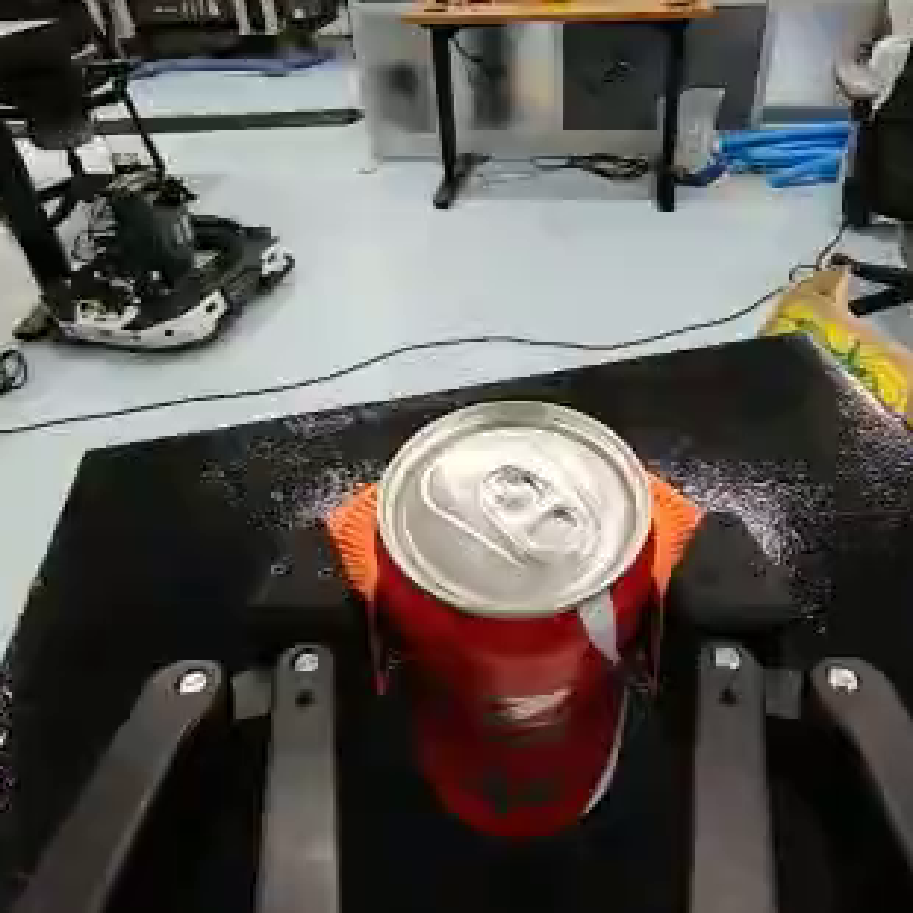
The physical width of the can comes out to 5 cm.
